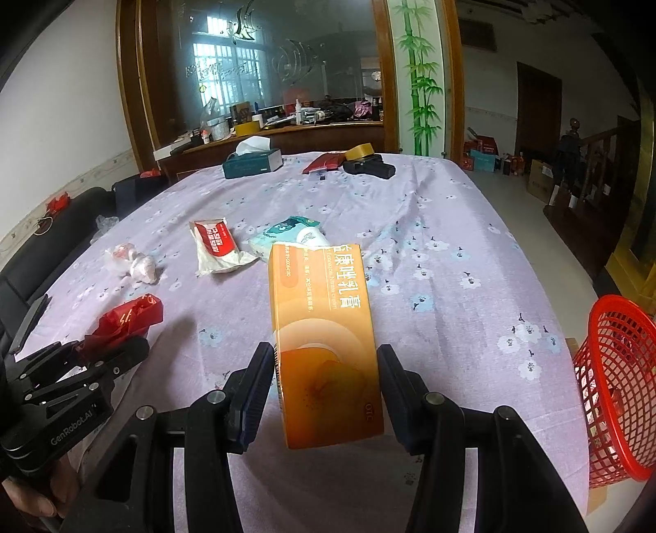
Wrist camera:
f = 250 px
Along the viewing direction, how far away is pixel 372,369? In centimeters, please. It's roughly 10.7 cm from the lens.
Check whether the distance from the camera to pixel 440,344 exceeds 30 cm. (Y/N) N
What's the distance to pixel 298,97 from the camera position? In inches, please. Roughly 34.3 in.
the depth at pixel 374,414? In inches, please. Depth: 3.8 in.
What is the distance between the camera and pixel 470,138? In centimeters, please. About 302.2 cm.
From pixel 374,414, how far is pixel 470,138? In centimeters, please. They're about 443.3 cm apart.
